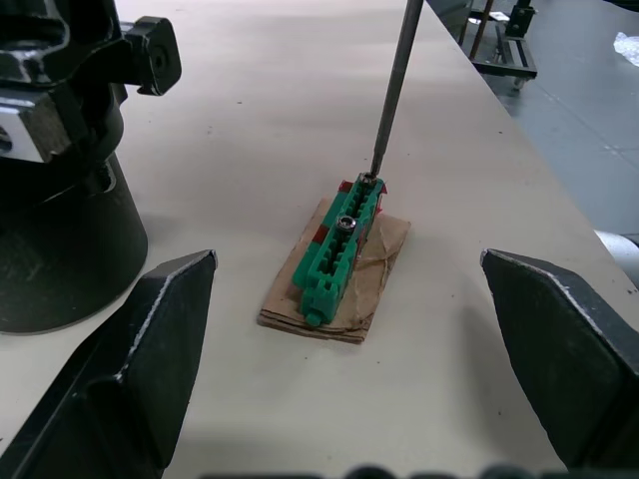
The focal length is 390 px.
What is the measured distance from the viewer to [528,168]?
0.517ft

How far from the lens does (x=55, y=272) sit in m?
0.089

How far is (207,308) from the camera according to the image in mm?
94

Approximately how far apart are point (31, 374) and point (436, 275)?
106mm

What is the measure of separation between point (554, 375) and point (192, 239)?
0.327 ft

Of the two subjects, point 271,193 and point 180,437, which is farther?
point 271,193

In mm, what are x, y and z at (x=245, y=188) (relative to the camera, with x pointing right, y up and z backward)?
(-26, 17, -141)

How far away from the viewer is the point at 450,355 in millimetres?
98

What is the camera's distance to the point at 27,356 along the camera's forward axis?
0.093 m

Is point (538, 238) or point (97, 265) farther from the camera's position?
point (538, 238)

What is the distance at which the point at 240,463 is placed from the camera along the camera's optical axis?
78 millimetres

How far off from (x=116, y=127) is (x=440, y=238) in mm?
97

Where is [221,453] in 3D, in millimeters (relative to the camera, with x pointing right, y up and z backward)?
(-19, -44, -79)

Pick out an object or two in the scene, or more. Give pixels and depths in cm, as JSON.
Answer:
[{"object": "tiny green block", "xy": [340, 243], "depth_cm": 10.7}]

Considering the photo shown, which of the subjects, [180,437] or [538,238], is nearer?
[180,437]

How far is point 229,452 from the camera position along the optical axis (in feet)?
0.261

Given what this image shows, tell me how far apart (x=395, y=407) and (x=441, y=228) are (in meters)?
0.064

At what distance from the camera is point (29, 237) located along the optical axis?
8.0 centimetres
